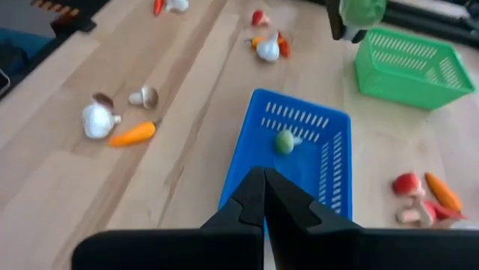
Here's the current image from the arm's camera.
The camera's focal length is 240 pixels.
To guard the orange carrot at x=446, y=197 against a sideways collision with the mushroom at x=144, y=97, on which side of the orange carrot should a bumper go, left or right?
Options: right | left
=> left
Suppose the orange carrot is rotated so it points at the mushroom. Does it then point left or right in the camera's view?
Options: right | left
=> left
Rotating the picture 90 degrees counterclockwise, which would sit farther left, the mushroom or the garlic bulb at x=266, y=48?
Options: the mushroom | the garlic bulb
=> the garlic bulb
